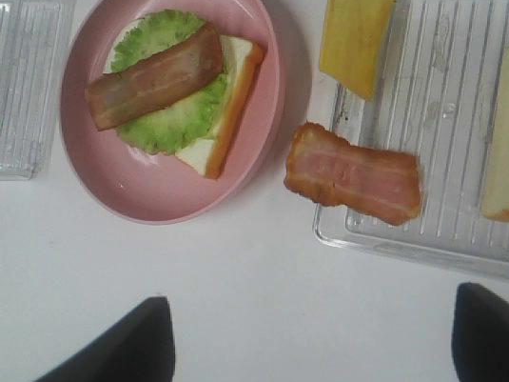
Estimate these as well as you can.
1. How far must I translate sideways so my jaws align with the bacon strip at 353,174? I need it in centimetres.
right 3.5
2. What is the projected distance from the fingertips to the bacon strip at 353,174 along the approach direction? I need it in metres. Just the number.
0.188
